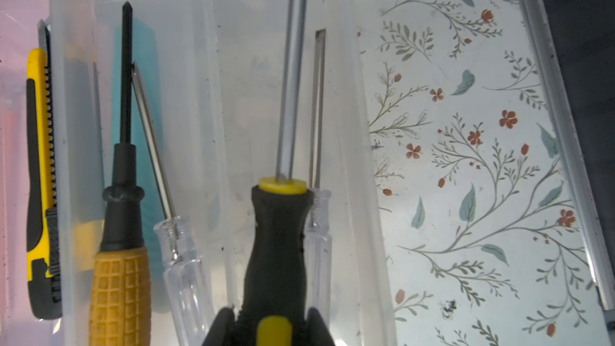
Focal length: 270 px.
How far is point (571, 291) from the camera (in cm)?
23.5
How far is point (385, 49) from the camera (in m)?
0.250
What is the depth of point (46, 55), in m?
0.158
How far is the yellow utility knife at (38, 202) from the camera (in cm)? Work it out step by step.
Physical size ≈ 14.0 cm
Edges: (31, 50), (45, 320)
Size in the image = √((45 − 31)² + (320 − 50)²) = 270 px
Depth = focal length × physical size / size in the image = 270 × 14.0 / 270 = 14.0 cm
